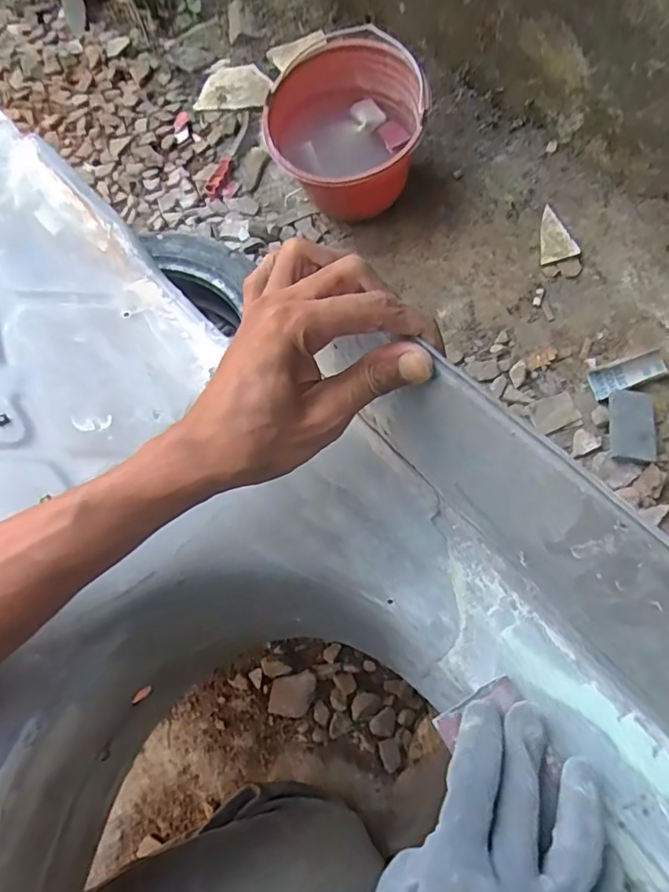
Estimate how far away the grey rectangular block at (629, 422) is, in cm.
77.3
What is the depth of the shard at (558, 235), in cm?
89.6
